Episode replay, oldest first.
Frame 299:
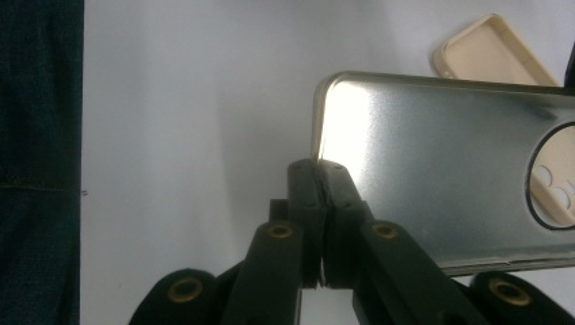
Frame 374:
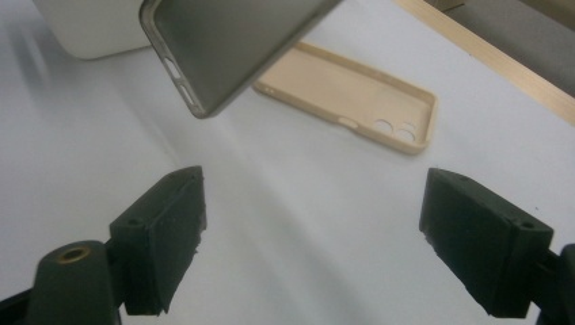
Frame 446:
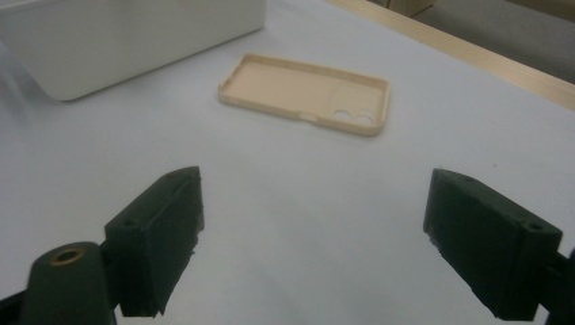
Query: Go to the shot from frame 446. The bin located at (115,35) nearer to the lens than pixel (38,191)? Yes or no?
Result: No
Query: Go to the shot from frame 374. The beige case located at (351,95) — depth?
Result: About 27 cm
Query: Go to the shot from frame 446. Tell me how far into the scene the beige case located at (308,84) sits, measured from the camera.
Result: About 30 cm
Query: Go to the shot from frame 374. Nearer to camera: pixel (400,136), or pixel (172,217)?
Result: Pixel (172,217)
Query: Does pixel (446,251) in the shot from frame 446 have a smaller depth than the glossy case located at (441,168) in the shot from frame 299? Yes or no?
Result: Yes
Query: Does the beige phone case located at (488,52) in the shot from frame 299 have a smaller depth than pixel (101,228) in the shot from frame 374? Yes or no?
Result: No
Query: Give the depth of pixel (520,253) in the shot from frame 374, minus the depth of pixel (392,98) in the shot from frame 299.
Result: -4 cm
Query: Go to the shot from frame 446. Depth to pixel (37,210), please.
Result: About 21 cm
